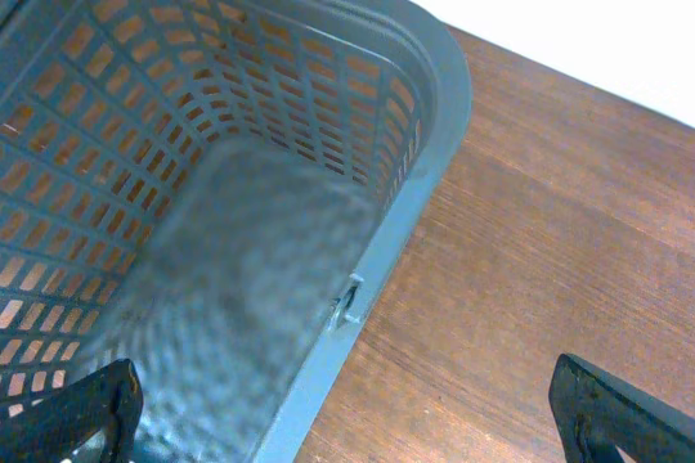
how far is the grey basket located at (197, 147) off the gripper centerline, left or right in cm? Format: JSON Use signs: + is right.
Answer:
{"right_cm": -17.6}
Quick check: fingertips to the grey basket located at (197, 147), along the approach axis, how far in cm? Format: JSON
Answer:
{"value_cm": 40.5}
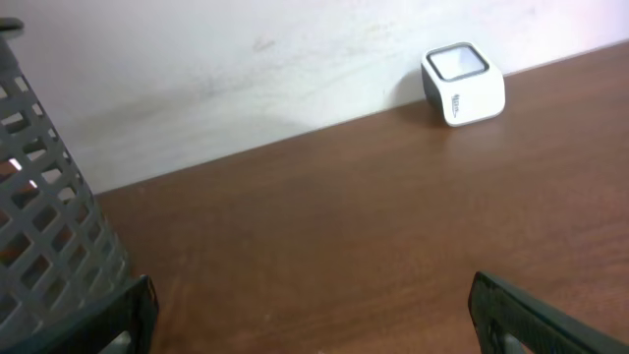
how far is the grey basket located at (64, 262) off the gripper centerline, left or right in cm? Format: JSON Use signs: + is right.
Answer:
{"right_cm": -20.7}
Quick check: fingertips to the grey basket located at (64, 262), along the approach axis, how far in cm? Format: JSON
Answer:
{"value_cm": 13.2}
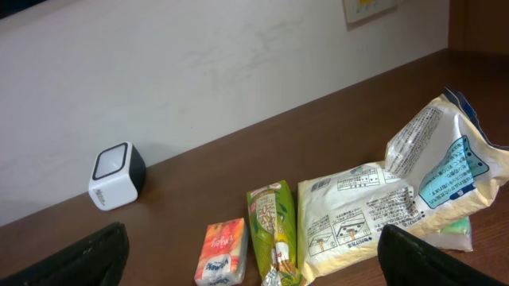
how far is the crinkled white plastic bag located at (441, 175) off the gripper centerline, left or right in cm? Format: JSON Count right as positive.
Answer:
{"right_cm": 14.4}
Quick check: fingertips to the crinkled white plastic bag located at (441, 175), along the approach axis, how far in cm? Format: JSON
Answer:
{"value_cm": 9.7}
